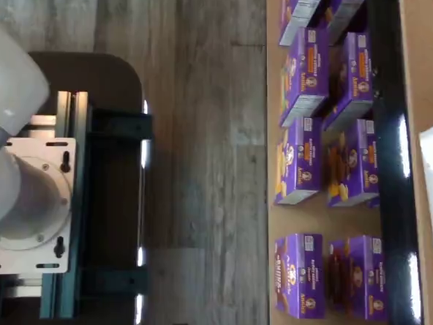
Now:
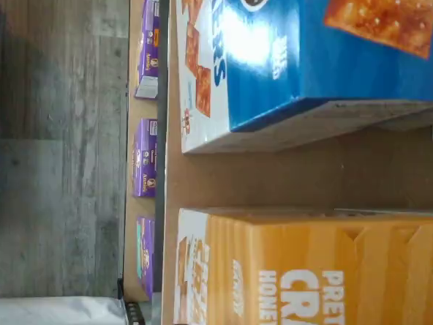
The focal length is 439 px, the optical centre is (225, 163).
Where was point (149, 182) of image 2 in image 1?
[308, 303]
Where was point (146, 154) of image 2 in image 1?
[303, 271]
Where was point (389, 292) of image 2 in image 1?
out of view
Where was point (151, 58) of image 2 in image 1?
[302, 173]
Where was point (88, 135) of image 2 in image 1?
[227, 241]
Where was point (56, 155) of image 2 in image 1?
[199, 263]
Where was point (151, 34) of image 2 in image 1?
[301, 149]
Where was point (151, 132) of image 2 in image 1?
[307, 248]
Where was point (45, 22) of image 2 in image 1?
[188, 136]
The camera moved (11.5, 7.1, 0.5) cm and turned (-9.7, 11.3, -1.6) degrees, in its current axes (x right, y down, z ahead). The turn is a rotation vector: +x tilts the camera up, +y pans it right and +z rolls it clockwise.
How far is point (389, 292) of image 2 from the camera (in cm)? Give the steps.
Match in image 1: out of view, so can't triangulate
Depth ≈ 12.5 cm
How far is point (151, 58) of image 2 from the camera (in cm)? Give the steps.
Match in image 1: (302, 173)
Lens distortion: small
Corrected for the turn = (302, 173) rotated by (9.7, -11.3, 1.6) degrees = (216, 99)
Disparity in x = 216 - 151 = 65 px
Pixels from centre = 216 - 225 = -9 px
Depth = (focal length × move right - pixels from centre × move ahead) / disparity = (439 × 11.5 - (-9) × 0.5) / 65 = (5048.5 - (-4.5)) / 65 = 5053 / 65 = 77.7 cm
